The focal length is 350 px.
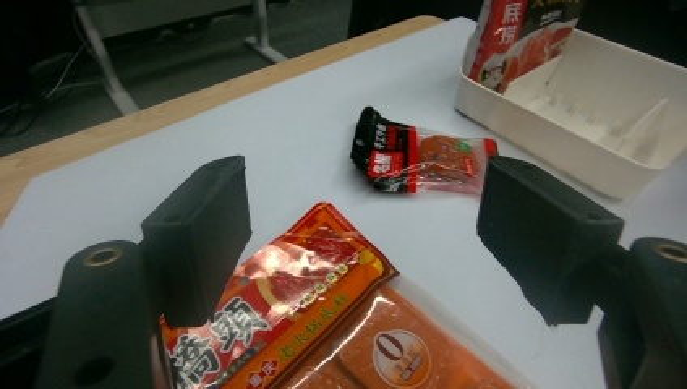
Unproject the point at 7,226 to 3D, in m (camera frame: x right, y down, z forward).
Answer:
(-0.271, 0.025, 0.282)

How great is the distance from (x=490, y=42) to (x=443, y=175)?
0.519 ft

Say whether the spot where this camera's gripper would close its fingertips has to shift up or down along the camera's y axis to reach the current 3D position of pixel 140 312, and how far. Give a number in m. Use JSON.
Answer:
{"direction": "down", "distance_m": 0.023}

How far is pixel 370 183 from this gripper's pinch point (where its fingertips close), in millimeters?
238

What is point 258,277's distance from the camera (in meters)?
0.257

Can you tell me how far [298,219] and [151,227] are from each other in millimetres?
239

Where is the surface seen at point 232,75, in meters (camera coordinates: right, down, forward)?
(-0.560, -0.603, 1.769)

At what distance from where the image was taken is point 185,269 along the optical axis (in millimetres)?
73

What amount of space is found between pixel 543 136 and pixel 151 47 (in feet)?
6.981

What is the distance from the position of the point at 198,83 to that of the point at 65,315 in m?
1.851

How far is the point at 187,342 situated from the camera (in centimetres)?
21.9

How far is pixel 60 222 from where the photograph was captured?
28.7 centimetres

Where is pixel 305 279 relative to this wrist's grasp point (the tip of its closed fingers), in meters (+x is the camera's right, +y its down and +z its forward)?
(-0.033, 0.067, 0.150)

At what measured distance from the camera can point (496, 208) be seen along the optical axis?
9.7 centimetres

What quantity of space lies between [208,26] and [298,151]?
2.154m

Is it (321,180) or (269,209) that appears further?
(321,180)

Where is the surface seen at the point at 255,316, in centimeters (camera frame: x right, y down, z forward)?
(-5.9, 8.2, 23.6)

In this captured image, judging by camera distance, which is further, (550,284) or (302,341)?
(302,341)

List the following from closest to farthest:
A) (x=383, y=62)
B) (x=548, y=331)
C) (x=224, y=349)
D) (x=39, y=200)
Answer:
(x=224, y=349) → (x=548, y=331) → (x=39, y=200) → (x=383, y=62)

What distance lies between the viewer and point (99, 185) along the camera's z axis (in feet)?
1.044

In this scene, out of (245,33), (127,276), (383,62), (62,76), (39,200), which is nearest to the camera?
(127,276)

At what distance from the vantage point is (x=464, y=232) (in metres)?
0.312

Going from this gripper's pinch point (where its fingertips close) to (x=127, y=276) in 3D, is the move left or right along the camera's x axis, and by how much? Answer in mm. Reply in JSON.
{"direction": "left", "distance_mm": 44}

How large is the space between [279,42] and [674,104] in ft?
6.362

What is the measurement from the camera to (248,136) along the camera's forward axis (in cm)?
38.3

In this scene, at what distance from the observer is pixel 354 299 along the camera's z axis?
245 millimetres

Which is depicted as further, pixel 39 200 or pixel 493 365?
pixel 39 200
